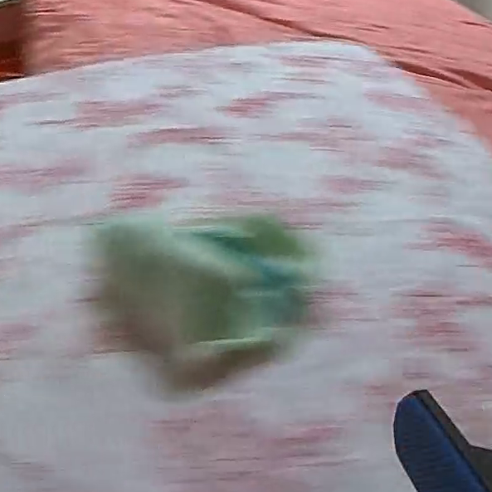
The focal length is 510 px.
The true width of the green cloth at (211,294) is 8.4cm.
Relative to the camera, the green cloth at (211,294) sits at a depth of 18.6cm.
